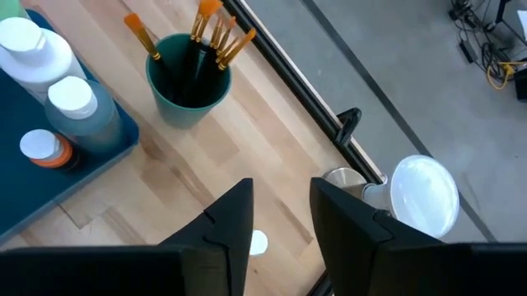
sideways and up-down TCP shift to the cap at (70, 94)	left 15 centimetres and up 2 centimetres
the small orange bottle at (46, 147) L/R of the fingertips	left
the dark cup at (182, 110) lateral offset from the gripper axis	left 9 centimetres
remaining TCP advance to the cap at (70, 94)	10 centimetres
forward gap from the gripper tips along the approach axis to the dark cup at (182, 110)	17 centimetres
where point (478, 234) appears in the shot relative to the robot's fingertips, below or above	below
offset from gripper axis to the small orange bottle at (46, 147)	left 20 centimetres and down 3 centimetres
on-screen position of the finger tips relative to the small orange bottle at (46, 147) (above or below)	below
